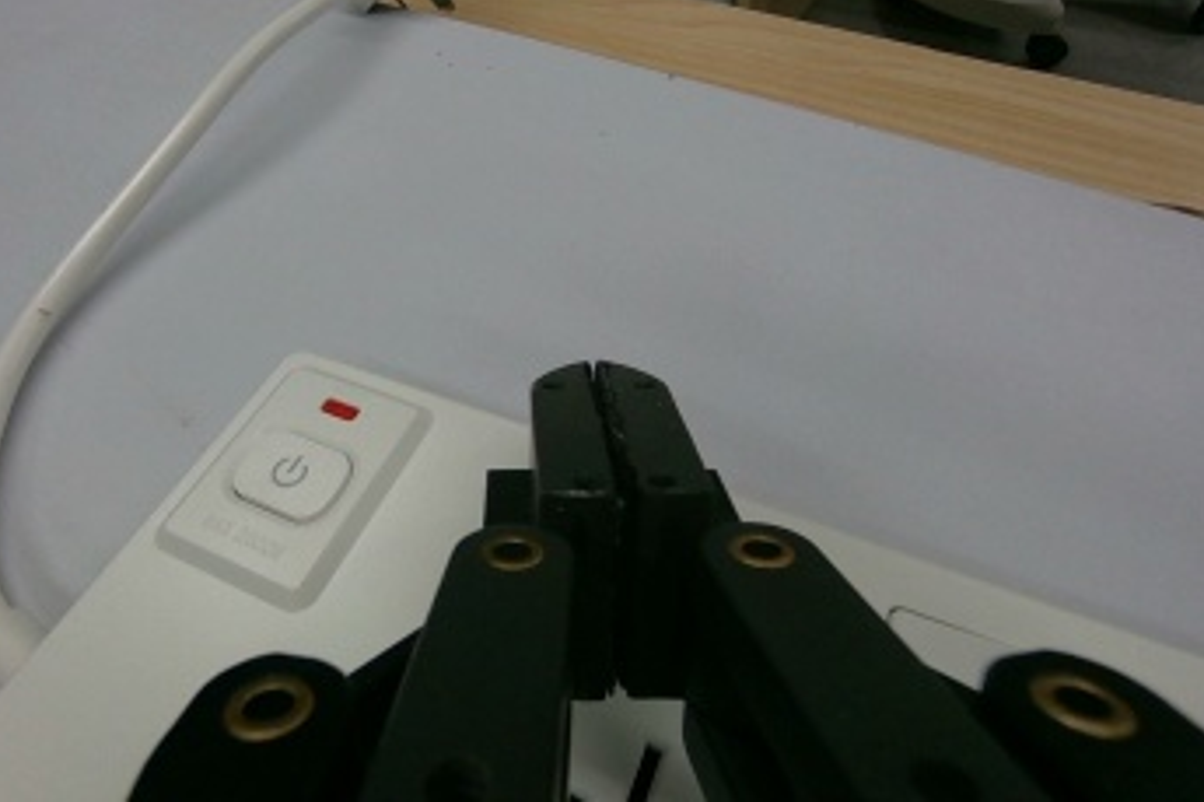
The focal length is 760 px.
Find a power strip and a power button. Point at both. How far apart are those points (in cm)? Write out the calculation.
Power strip: at (285, 562), depth ≈ 10.9 cm
Power button: at (295, 471), depth ≈ 11.8 cm
Difference across the image ≈ 1.2 cm
Depth difference = 11.8 - 10.9 = 0.9 cm
Distance = √(difference across the image² + depth difference²) = √(1.2² + 0.9²) = 1.5 cm
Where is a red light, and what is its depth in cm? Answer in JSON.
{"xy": [344, 411], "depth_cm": 12.5}
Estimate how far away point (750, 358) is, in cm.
16.3
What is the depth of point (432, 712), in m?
0.053
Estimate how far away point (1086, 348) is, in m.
0.159
